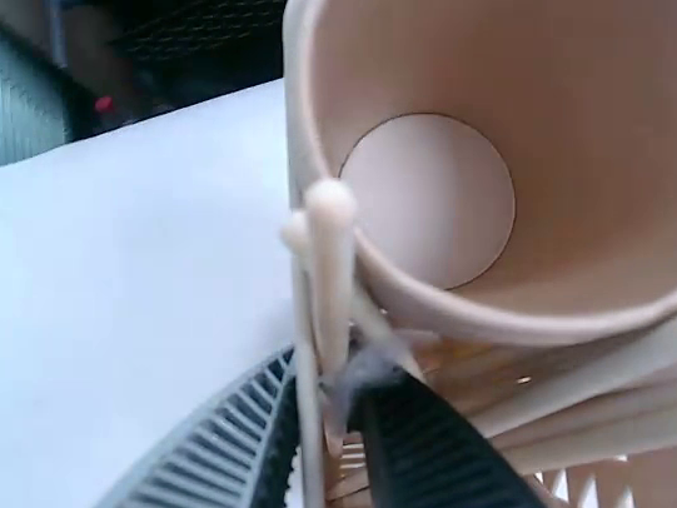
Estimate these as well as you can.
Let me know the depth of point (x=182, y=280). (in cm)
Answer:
35.8
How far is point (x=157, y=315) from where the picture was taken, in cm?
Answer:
35.4
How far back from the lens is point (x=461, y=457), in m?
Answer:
0.113
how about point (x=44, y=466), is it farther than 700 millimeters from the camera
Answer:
no
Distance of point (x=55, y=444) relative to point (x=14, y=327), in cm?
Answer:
8.0
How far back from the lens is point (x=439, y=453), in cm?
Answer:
11.5
